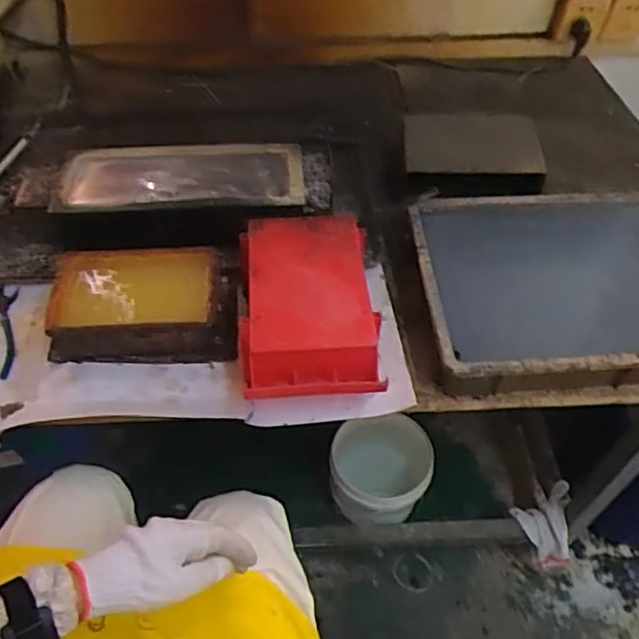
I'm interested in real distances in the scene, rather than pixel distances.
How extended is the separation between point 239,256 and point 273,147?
0.20 meters

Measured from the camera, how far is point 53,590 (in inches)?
18.35

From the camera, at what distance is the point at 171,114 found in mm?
1081

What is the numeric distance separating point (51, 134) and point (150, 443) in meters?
0.67

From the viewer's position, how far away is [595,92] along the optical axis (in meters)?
1.19

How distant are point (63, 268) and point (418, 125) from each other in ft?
1.91

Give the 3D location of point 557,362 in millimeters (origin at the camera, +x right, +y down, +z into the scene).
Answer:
(274, 50, 711)

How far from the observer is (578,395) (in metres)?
0.78

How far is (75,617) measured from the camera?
0.47 m

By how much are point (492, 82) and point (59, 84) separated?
0.84 m

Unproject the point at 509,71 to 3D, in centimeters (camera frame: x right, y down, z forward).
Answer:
(39.2, -51.2, 126.4)

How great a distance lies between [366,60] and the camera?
1.26 metres

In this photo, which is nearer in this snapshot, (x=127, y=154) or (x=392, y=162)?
(x=127, y=154)

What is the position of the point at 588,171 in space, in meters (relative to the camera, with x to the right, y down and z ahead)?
(0.466, -0.257, 1.068)

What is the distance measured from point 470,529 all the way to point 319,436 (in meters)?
0.38

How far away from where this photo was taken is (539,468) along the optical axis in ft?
5.06

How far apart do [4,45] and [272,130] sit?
20.68 inches

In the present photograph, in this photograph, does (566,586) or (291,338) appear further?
(566,586)

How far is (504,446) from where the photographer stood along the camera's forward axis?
5.139ft

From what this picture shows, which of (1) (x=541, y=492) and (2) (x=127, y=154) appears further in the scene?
(1) (x=541, y=492)

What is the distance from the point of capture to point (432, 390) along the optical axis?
770 mm

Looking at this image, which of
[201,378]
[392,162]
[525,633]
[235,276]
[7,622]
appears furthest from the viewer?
[525,633]

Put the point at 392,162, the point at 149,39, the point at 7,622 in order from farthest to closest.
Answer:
the point at 149,39 > the point at 392,162 > the point at 7,622
